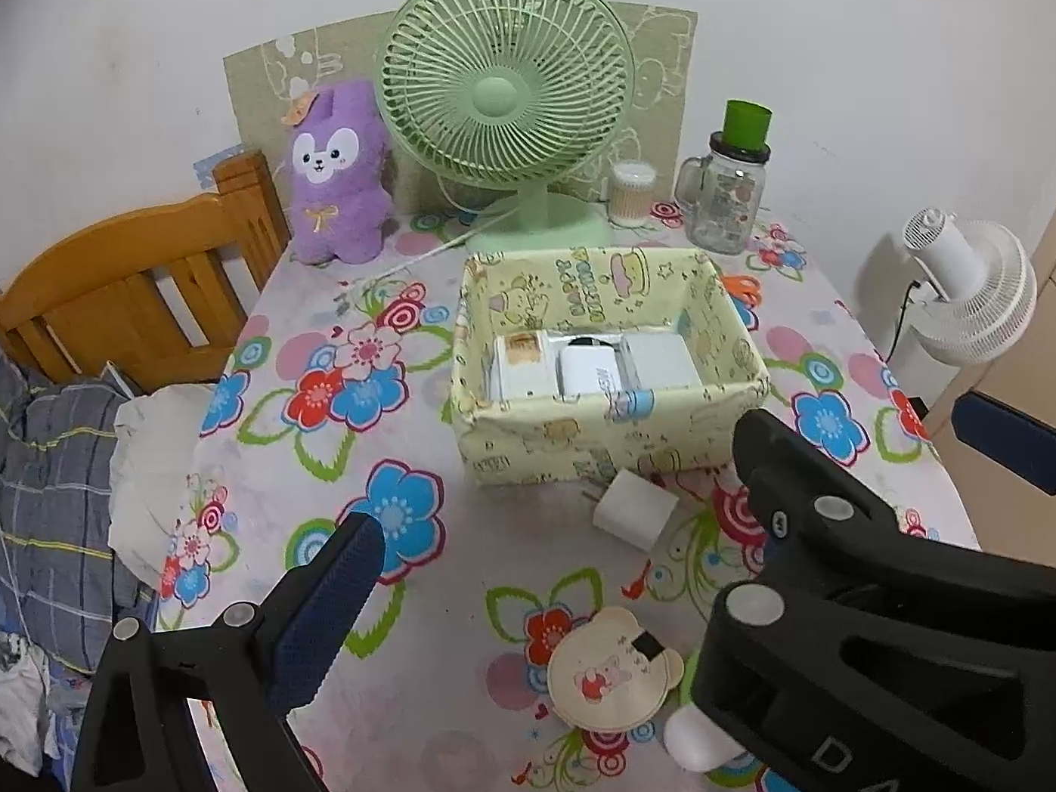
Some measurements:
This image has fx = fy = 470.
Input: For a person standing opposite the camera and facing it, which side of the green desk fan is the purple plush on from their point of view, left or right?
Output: Right
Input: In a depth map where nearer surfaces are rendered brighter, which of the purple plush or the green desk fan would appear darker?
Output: The purple plush
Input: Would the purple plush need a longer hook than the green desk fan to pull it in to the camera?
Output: Yes
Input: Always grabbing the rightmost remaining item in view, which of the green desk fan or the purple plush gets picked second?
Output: The purple plush
